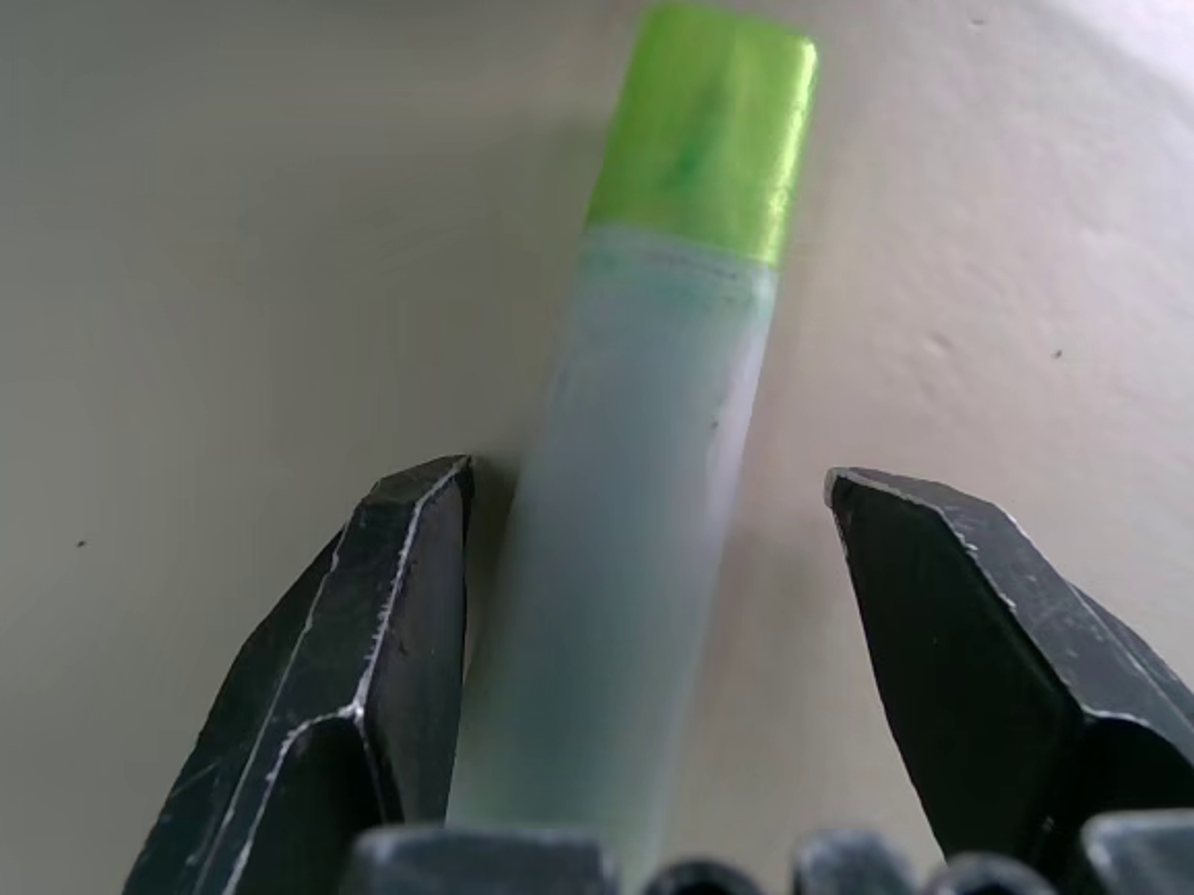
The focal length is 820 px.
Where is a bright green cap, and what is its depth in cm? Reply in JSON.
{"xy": [711, 120], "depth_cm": 9.3}
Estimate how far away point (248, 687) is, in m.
0.06
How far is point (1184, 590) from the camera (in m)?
0.11
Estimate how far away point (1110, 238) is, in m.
0.12
